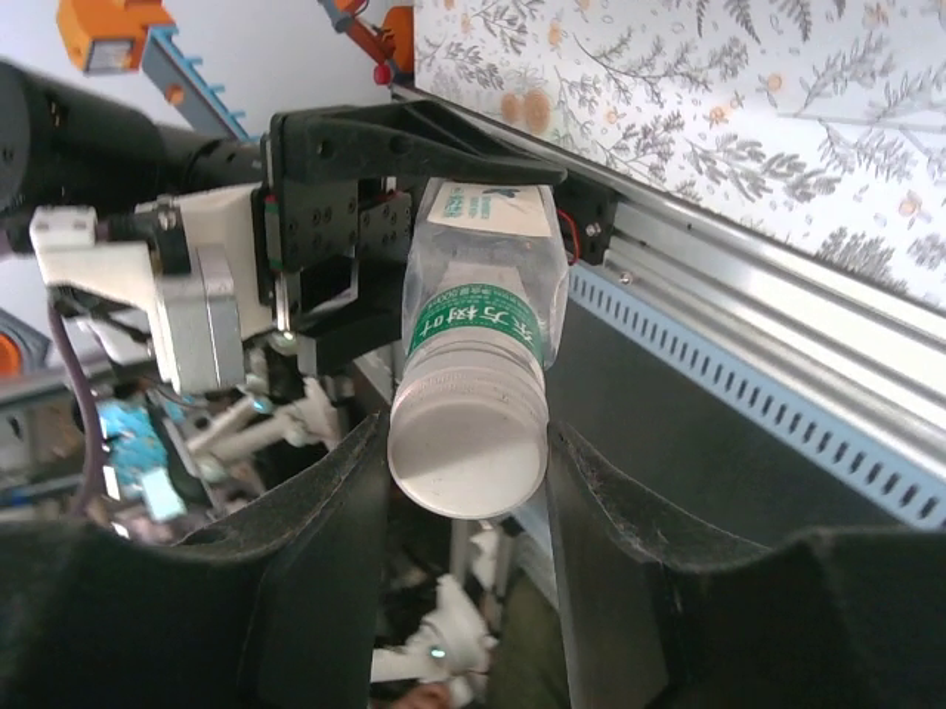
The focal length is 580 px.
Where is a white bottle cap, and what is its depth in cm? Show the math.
Position in the image: (467, 443)
Opposite edges: (468, 352), (468, 517)
Apparent size = 517 − 352 = 165 px
Real size ≈ 4.2 cm
Depth = focal length × real size / apparent size = 580 × 4.2 / 165 = 14.8 cm
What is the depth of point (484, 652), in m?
0.98
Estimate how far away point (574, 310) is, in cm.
57.6
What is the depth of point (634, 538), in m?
0.07
